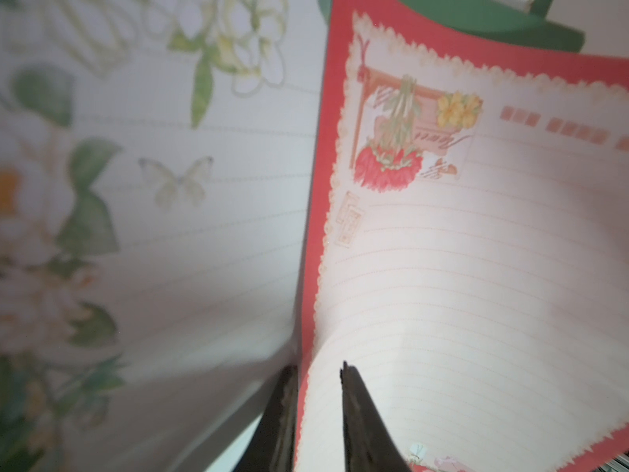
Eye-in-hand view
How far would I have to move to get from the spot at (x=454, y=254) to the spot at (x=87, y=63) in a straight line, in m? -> 0.126 meters.
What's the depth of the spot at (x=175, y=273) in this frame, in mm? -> 56 millimeters.
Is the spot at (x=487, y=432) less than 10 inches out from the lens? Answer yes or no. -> Yes.
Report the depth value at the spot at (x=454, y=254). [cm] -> 11.5 centimeters.
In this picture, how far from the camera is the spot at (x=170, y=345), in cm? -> 6.1 centimeters.
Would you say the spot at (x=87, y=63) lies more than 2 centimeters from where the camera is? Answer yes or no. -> Yes.
